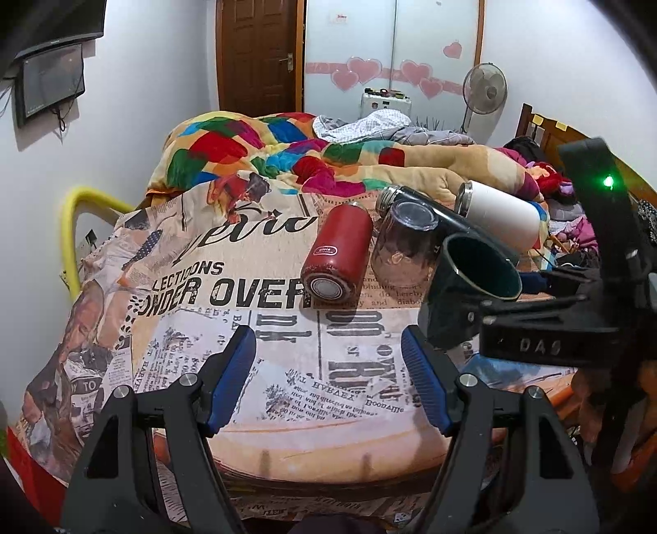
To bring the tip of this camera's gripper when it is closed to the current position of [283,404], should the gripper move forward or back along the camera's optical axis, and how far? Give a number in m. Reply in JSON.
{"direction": "forward", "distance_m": 0.066}

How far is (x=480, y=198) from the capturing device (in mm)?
306

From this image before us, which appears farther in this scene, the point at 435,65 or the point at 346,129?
the point at 435,65

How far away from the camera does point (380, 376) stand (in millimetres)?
217

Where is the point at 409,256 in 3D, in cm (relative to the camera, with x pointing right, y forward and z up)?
(8.6, 26.3, 0.9)

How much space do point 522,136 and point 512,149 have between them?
12.7cm

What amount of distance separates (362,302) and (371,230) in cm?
8.7

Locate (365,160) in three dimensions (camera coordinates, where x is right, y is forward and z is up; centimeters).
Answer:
(11.1, 74.4, 32.8)

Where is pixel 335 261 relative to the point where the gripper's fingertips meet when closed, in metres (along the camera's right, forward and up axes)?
(0.005, 0.106, 0.038)

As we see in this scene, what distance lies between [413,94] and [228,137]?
180.7 centimetres

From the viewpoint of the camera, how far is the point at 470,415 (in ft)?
0.180

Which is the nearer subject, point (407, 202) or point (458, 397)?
point (458, 397)

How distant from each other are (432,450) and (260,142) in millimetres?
939

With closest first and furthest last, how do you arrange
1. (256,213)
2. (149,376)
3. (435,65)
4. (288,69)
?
(149,376), (256,213), (435,65), (288,69)

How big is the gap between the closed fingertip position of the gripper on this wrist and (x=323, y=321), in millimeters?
130

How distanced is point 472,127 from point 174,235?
2440mm

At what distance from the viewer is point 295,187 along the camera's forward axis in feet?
2.182

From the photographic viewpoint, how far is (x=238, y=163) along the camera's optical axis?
623 mm

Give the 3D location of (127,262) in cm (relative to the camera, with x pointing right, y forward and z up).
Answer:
(-40.2, 38.2, 0.4)

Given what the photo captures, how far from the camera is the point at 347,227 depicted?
272 mm

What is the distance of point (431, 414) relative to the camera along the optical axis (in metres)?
0.069

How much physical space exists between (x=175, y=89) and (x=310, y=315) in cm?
227.3

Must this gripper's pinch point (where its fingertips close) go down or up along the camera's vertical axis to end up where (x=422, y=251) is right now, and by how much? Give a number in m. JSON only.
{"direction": "up", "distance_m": 0.049}

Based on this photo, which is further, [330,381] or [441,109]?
[441,109]

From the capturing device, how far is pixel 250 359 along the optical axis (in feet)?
0.344

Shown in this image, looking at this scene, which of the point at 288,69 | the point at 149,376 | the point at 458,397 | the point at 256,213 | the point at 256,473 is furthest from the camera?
the point at 288,69

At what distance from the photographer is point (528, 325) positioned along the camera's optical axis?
0.081 metres
